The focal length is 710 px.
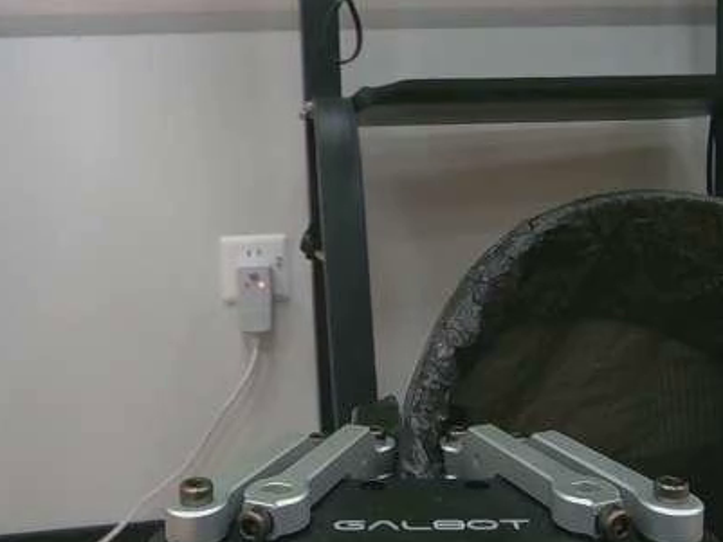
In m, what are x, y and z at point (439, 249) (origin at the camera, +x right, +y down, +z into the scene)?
(0.102, -0.029, 0.945)

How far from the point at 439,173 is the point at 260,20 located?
0.297m

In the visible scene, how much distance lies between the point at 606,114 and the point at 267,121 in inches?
16.05

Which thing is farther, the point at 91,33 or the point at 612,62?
the point at 612,62

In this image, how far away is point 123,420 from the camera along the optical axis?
0.924 m

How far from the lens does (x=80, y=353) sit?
907 mm

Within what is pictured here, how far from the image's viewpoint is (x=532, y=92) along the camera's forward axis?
24.61 inches

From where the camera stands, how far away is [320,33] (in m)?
0.749

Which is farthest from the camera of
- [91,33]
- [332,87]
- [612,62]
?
[612,62]

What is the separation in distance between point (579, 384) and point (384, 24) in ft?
2.352

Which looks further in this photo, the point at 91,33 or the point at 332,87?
the point at 91,33

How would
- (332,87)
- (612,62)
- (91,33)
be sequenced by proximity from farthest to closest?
1. (612,62)
2. (91,33)
3. (332,87)

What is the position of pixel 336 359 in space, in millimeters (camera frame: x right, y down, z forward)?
(-23, 80, 645)

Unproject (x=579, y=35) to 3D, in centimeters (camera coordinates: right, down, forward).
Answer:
(28.8, -31.3, 92.9)

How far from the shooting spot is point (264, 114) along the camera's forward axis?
0.893 metres

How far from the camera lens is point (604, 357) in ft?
0.910

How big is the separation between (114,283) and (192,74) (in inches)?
11.01

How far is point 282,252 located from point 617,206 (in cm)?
69.8

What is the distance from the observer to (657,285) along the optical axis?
265mm

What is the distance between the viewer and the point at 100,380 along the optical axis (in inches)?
35.99

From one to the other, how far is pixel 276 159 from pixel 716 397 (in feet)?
2.291

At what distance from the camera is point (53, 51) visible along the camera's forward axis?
2.799 ft

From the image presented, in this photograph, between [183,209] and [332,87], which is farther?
[183,209]
